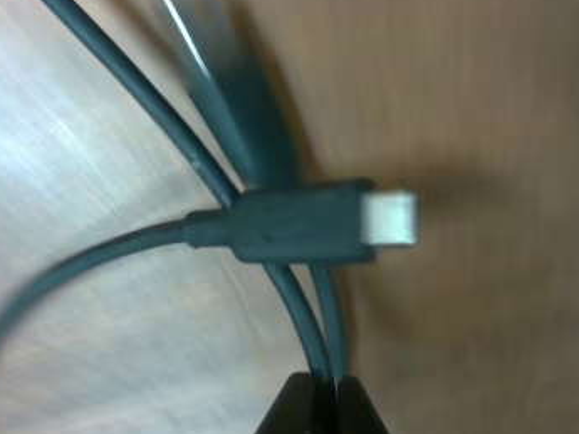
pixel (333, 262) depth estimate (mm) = 100
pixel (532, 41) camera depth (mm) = 97
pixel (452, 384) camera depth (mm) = 111
